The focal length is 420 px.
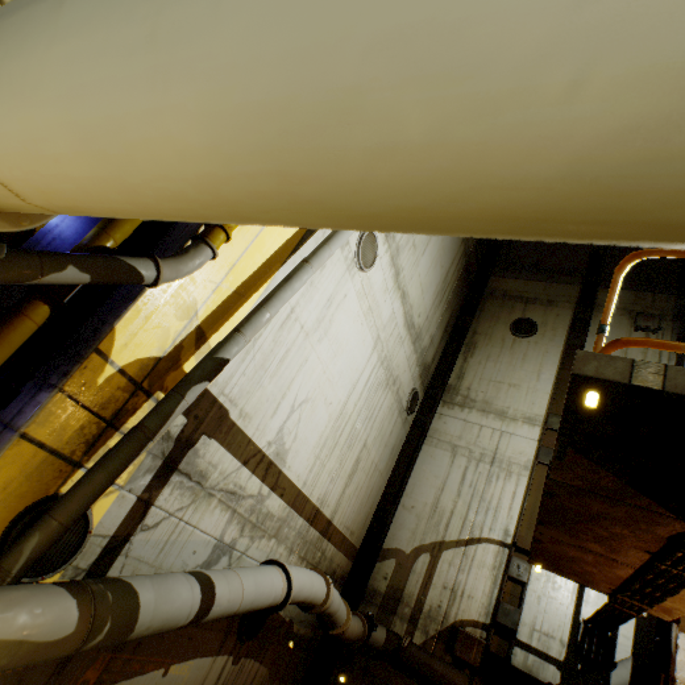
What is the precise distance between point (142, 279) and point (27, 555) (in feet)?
8.08

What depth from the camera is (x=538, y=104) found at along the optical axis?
16.8 inches

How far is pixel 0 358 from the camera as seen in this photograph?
322 cm

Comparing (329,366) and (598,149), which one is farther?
(329,366)

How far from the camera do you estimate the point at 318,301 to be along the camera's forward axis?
7.07 metres

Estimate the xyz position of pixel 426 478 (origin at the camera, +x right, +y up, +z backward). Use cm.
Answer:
(233, -387, -1193)

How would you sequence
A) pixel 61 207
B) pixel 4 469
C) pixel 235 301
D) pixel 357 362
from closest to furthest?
pixel 61 207
pixel 4 469
pixel 235 301
pixel 357 362

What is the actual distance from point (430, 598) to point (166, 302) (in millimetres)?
9554

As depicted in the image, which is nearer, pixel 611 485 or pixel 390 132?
pixel 390 132

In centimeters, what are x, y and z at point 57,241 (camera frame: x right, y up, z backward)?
(-267, 94, -382)

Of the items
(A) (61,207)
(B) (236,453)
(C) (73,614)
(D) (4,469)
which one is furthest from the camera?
(B) (236,453)

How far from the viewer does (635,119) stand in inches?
15.8

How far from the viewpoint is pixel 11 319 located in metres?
3.28

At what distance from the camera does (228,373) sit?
18.0 feet

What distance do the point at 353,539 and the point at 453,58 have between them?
11421 millimetres

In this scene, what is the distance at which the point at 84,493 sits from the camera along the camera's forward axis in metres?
3.55

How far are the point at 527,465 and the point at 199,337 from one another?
388 inches

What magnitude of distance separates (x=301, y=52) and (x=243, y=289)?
16.8 ft

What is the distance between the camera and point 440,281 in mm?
12616

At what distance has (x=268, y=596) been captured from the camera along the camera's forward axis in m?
5.05

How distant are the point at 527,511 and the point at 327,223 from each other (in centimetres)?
1186

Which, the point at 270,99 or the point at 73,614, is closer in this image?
the point at 270,99

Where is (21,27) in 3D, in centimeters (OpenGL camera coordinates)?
(-62, 61, -80)
